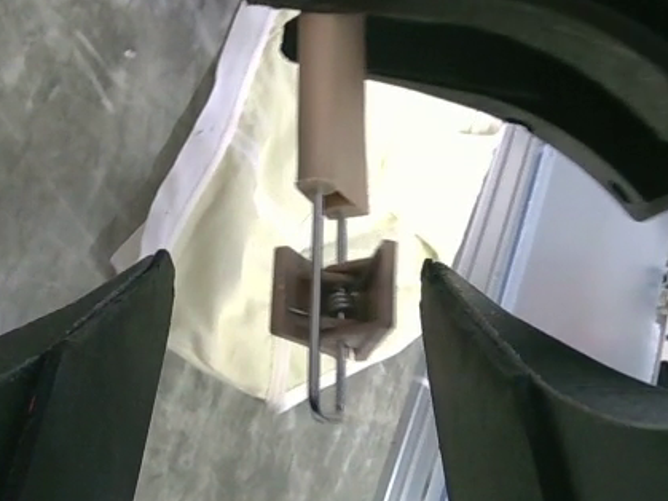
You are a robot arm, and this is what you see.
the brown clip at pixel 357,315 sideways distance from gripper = right 0.015 m
